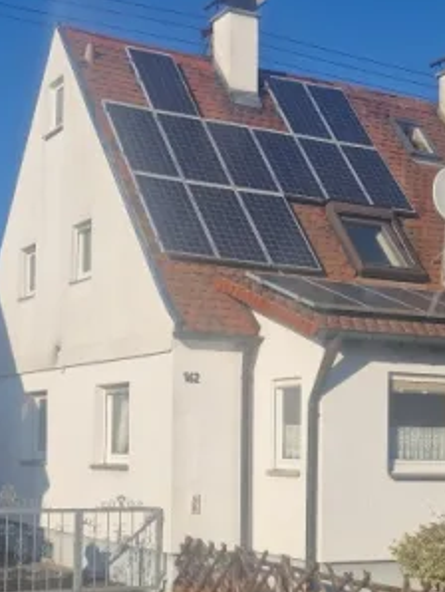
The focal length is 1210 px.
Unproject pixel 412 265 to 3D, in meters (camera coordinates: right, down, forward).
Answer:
(2.95, -0.47, 18.97)

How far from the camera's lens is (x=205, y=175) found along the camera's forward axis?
18.4 metres

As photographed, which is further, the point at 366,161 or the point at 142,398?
the point at 366,161

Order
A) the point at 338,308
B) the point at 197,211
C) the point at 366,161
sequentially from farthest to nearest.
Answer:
the point at 366,161 > the point at 197,211 > the point at 338,308

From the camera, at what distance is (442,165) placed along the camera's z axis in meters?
22.6

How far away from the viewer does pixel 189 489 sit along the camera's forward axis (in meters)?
15.6

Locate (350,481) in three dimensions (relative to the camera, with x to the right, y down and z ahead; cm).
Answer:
(156, 226, 1465)

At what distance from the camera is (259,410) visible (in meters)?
15.9

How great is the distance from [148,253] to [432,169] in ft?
24.8

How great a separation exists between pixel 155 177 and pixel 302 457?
5.32 m

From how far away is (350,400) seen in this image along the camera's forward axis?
14.8 metres

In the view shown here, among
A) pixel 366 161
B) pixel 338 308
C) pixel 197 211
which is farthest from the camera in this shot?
pixel 366 161

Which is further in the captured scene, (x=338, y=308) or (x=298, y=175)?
(x=298, y=175)

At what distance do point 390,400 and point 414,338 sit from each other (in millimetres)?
883

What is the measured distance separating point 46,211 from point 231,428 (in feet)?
21.5

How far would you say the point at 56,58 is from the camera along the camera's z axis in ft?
68.7

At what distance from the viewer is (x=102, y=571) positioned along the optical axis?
1671 centimetres

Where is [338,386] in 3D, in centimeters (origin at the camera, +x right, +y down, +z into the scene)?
(141, 110, 1470)

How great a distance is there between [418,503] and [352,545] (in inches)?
44.3

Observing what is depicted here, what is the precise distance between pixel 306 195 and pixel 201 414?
4.83 m

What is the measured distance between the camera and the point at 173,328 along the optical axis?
51.4ft

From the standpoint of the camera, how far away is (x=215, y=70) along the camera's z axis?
71.3 ft
